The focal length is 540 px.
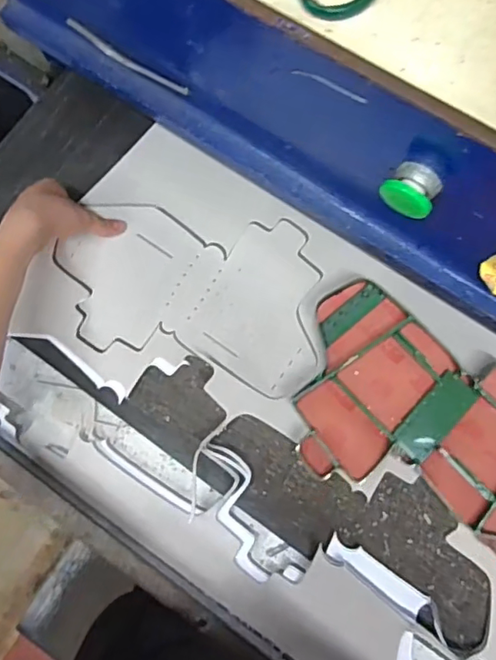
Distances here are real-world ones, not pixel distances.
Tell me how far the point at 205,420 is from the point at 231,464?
5.6 centimetres

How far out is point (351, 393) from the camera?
0.568m

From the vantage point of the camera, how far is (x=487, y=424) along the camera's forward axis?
0.550m

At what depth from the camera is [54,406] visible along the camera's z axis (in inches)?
25.19

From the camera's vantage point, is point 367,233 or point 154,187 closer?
point 367,233

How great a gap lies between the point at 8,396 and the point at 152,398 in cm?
17.3

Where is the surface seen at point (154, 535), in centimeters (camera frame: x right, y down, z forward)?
(-10.4, 22.8, 64.0)

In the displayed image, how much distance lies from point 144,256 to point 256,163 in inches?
7.01

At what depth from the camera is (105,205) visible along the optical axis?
0.632m

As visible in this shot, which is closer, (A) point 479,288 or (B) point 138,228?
(A) point 479,288

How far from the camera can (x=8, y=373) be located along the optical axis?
0.663 metres

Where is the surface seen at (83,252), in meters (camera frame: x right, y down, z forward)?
(-0.184, -0.088, 0.613)

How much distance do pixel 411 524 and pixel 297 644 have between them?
0.169 meters

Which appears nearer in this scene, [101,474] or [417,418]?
[417,418]

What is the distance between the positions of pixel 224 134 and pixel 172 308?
0.660ft

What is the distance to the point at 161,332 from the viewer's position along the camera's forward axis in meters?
0.614

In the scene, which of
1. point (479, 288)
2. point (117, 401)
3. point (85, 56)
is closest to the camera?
point (479, 288)

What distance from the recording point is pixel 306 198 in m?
0.515

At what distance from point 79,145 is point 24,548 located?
130.9 centimetres

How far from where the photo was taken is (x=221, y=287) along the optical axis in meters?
0.620

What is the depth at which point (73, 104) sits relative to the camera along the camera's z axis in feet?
2.204

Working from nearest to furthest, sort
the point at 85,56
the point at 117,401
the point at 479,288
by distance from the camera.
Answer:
the point at 479,288
the point at 85,56
the point at 117,401

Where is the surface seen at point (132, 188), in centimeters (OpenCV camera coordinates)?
(-13.7, -16.9, 64.2)
